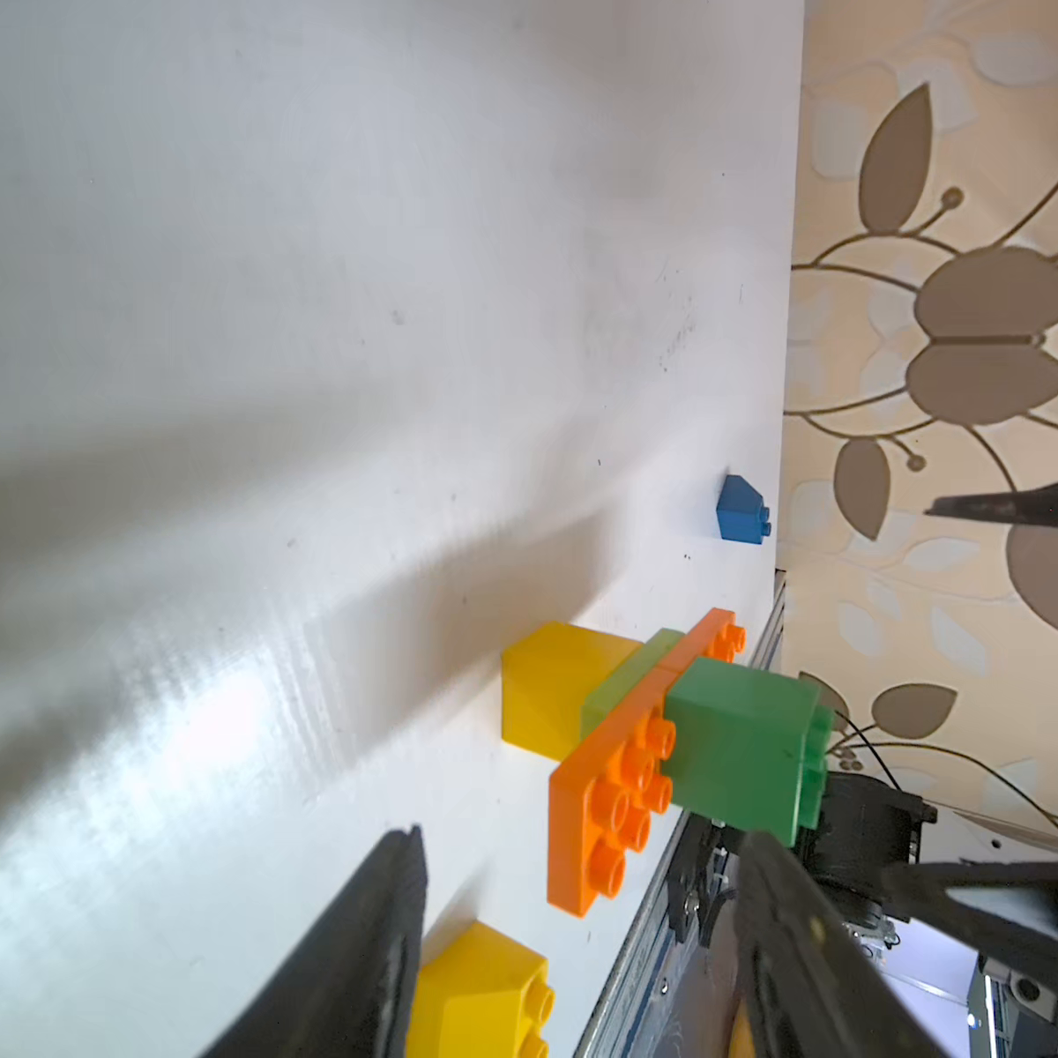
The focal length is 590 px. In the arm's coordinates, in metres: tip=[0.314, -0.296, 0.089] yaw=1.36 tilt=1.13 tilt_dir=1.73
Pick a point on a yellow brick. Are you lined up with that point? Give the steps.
Yellow brick: at (480, 994)
Where the gripper would land, going straight down: (290, 757)
Gap right in the picture ≈ 0.044 m
Gap up in the picture ≈ -0.086 m
Picture right, in the arm's axes = (cos(yaw), sin(yaw)) = (cos(1.36), sin(1.36)) = (0.209, 0.978)
Picture up, in the arm's axes = (-sin(yaw), cos(yaw)) = (-0.978, 0.209)
Move = gap right × picture right + gap up × picture up = 0.044 × (0.209, 0.978) + (-0.086) × (-0.978, 0.209) = (0.093, 0.025) m
New position = tip + move = (0.314, -0.296) + (0.093, 0.025) = (0.407, -0.271) m
Length of the move = √(0.093² + 0.025²) = 0.096 m
Lined up (within 0.02 m)? 0.096 ≥ 0.02, so no
